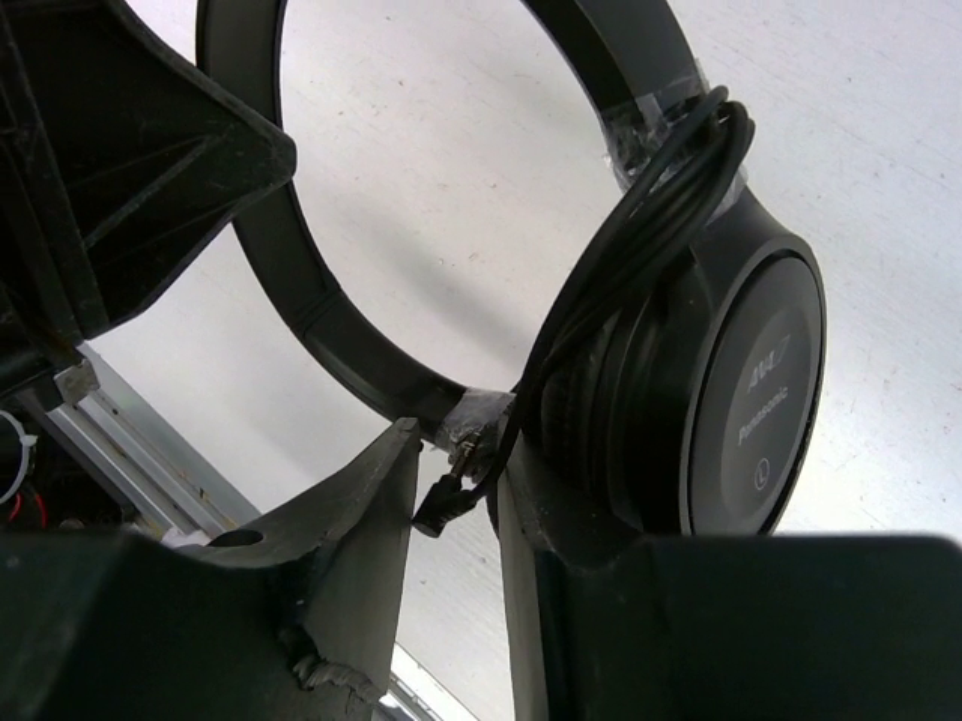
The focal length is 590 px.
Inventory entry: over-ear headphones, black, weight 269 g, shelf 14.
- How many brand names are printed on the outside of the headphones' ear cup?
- One brand name, Panasonic, is printed on it.
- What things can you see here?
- Headphones, a cable, clear tape, gripper fingers, a white surface and a metal rail.
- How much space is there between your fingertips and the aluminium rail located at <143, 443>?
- 327 millimetres
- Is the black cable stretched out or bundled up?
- The black cable is bundled up in several loops.
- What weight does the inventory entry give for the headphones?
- The entry gives a weight of 269 g.
